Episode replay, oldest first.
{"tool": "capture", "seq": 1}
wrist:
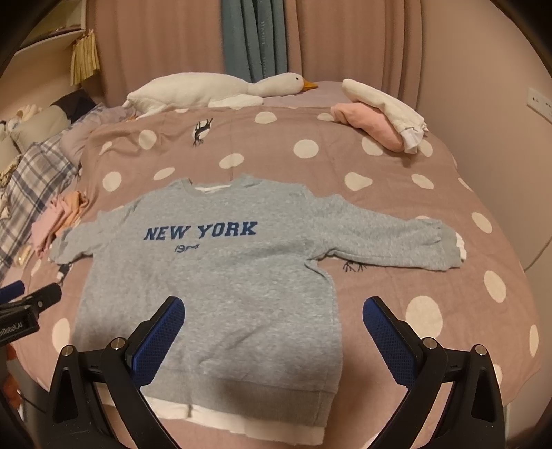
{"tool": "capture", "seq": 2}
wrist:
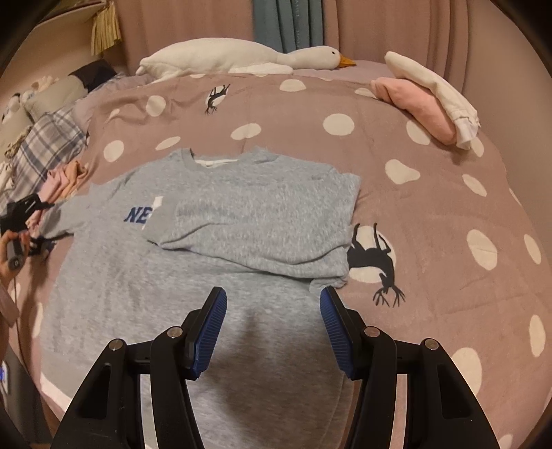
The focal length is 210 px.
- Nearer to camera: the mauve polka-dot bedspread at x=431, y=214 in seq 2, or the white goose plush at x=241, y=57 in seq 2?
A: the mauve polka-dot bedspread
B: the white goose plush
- A: the mauve polka-dot bedspread
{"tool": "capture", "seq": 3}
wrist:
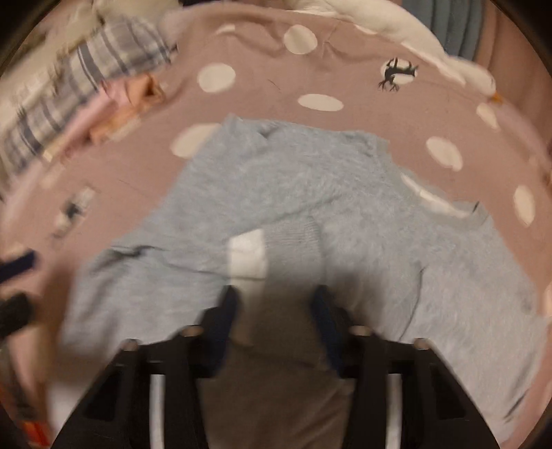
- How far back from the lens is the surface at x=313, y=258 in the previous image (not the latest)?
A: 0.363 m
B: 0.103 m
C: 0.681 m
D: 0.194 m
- D: 0.194 m
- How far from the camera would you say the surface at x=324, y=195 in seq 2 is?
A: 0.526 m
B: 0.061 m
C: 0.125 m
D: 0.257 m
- D: 0.257 m
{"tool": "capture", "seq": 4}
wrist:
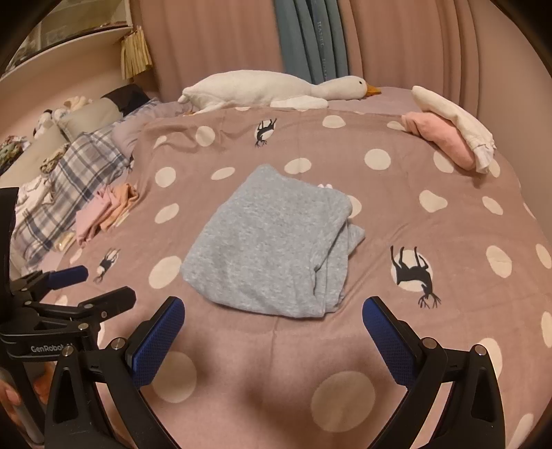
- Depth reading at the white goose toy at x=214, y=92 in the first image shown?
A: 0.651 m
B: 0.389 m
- A: 0.651 m
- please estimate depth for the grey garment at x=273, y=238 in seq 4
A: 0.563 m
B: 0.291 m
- B: 0.291 m
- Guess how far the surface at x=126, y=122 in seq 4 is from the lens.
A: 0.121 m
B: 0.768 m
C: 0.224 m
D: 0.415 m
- B: 0.768 m
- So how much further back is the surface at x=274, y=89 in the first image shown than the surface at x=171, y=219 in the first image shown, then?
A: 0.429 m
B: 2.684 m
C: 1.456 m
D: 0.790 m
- A: 0.429 m
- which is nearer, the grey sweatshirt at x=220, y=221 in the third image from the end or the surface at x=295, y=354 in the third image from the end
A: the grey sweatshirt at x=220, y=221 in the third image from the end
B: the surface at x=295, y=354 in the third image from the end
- B: the surface at x=295, y=354 in the third image from the end
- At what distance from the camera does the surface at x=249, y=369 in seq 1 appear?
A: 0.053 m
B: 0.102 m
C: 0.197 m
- C: 0.197 m
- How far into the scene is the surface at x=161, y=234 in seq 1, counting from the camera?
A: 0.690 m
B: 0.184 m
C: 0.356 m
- C: 0.356 m
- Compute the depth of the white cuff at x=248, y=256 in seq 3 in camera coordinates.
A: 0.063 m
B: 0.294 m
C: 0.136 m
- C: 0.136 m
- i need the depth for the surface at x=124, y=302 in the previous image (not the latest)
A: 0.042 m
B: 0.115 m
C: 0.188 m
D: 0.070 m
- B: 0.115 m
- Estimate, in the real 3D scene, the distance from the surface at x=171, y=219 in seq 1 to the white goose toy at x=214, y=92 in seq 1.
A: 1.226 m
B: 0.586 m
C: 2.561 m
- B: 0.586 m
